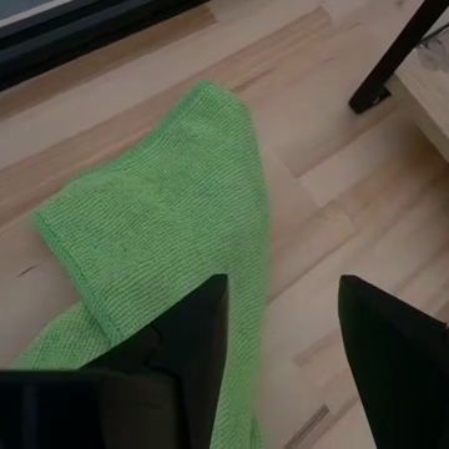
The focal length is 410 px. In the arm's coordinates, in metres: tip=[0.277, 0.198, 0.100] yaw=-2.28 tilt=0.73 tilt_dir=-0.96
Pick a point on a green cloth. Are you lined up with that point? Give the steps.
Green cloth: pixel (168, 250)
Going straight down, the gripper lands at: (235, 331)
Error right in the image ≈ -0.033 m
Error up in the image ≈ 0.035 m
Image right, in the arm's axes = (cos(yaw), sin(yaw)) = (cos(-2.28), sin(-2.28)) = (-0.651, -0.759)
Image up, in the arm's axes = (-sin(yaw), cos(yaw)) = (0.759, -0.651)
Move = error right × image right + error up × image up = -0.033 × (-0.651, -0.759) + 0.035 × (0.759, -0.651) = (0.048, 0.002) m
Goal = tip + move = (0.277, 0.198) + (0.048, 0.002) = (0.325, 0.200) m
Length of the move = √(0.048² + 0.002²) = 0.048 m
Lined up (within 0.02 m)? 0.048 ≥ 0.02, so no
